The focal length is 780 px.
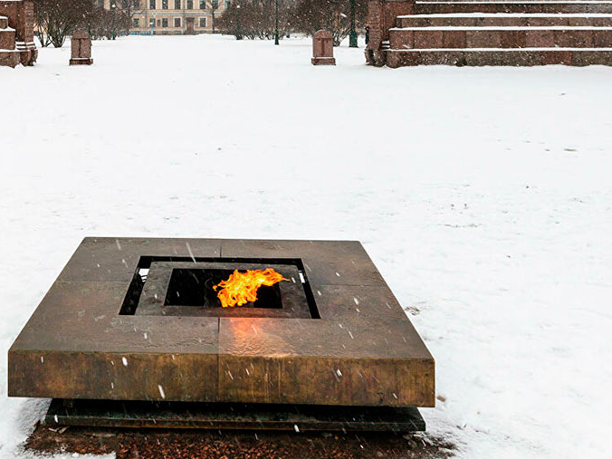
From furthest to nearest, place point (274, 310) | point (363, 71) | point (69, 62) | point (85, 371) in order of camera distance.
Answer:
point (69, 62), point (363, 71), point (274, 310), point (85, 371)

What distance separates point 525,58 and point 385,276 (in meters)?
17.5

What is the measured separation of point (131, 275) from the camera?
366 cm

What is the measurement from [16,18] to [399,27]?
10.4 metres

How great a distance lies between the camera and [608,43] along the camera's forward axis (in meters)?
21.0

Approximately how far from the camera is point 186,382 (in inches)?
110

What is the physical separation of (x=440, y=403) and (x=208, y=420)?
1.00 metres

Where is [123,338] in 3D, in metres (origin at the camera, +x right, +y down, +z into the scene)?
(-0.69, 0.41, 2.90)

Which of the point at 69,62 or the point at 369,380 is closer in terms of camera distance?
the point at 369,380

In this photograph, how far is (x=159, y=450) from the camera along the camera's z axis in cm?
277

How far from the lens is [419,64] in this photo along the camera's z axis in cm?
2094

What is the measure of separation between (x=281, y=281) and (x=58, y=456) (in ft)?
4.48

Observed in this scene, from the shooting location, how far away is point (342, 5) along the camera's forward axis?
39771 mm

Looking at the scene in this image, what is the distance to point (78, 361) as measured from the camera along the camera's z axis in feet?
9.05

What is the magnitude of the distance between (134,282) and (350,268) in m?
1.09

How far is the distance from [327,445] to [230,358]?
19.2 inches

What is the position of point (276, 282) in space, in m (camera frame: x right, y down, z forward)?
(-0.14, 0.25, 3.64)

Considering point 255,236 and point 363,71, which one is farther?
point 363,71

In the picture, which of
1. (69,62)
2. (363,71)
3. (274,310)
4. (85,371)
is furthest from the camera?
(69,62)

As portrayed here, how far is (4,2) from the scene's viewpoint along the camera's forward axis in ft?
66.6

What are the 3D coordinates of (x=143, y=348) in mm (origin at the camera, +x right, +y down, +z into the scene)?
(-598, 438, 2821)

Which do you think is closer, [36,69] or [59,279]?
[59,279]

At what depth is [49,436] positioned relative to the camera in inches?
111
